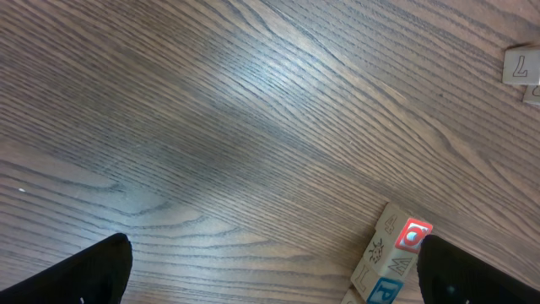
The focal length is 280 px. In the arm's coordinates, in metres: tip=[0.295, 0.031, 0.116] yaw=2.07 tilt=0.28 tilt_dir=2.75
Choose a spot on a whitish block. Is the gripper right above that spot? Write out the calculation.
Whitish block: at (521, 57)
Where the gripper would land: (234, 151)
Offset right in the picture: about 0.242 m
Offset up in the picture: about 0.073 m
Picture right, in the arm's axes = (cos(yaw), sin(yaw)) = (cos(2.07), sin(2.07)) = (-0.479, 0.878)
Picture up, in the arm's axes = (-sin(yaw), cos(yaw)) = (-0.878, -0.479)
Move = offset right * picture right + offset up * picture up = 0.242 * (-0.479, 0.878) + 0.073 * (-0.878, -0.479) = (-0.180, 0.178) m
Goal = tip + move = (0.295, 0.031) + (-0.180, 0.178) = (0.115, 0.209) m
Length of the move = sqrt((-0.180)^2 + 0.178^2) = 0.253 m
Lined up (within 0.02 m)? 0.253 >= 0.02, so no
